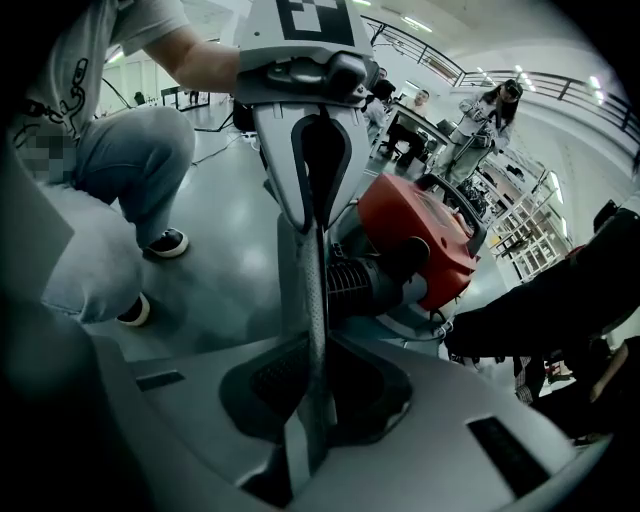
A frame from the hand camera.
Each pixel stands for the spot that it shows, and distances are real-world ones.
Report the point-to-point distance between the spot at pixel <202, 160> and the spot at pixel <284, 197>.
Measured in 3D, the distance from the spot at pixel <202, 160> to the spot at pixel <284, 197> is 118.7 centimeters.
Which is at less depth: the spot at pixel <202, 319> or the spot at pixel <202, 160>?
Of the spot at pixel <202, 319> and the spot at pixel <202, 160>, the one in front from the camera's view is the spot at pixel <202, 319>.
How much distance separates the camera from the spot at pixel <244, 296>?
The depth at the spot at pixel <244, 296> is 44.9 centimeters.
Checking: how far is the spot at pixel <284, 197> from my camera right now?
The spot at pixel <284, 197> appears at a camera distance of 9.5 centimeters.
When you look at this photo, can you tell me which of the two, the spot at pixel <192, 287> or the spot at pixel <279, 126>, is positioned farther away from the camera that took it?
Measured from the camera, the farther of the spot at pixel <192, 287> and the spot at pixel <279, 126> is the spot at pixel <192, 287>.
